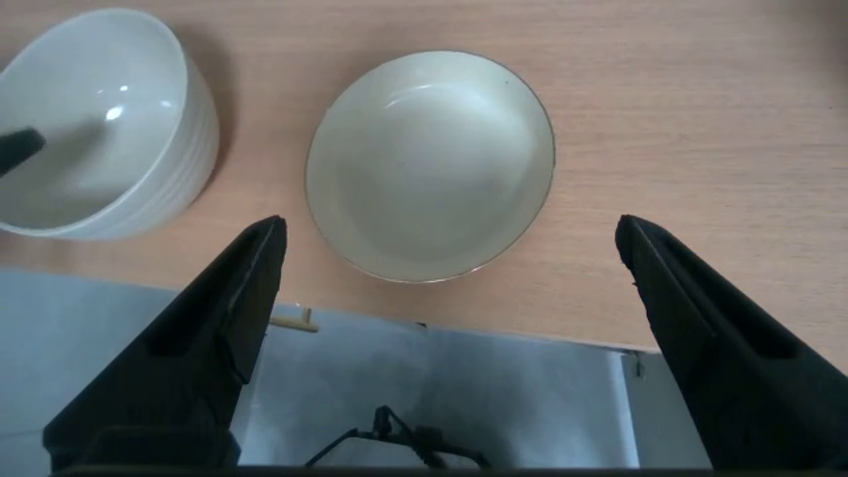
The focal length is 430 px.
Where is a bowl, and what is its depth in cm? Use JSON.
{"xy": [93, 126], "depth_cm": 30.3}
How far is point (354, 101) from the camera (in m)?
0.273
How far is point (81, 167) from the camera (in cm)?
29.6
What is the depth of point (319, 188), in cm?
25.4
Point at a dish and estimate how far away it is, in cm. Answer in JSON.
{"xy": [431, 166], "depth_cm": 24.6}
